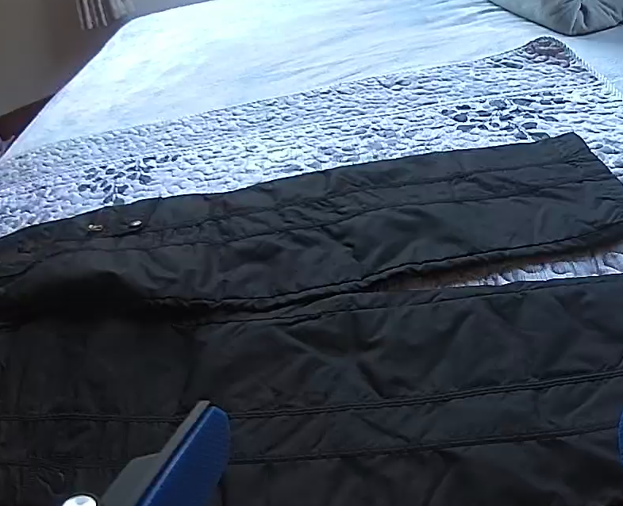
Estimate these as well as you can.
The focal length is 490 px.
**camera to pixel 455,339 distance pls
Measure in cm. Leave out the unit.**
38.7

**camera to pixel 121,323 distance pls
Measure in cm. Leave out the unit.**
47.4

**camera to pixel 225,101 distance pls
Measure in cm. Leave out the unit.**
93.5

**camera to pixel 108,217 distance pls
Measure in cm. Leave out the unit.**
63.2

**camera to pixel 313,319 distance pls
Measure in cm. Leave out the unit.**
44.1

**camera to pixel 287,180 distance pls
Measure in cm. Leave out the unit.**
60.7

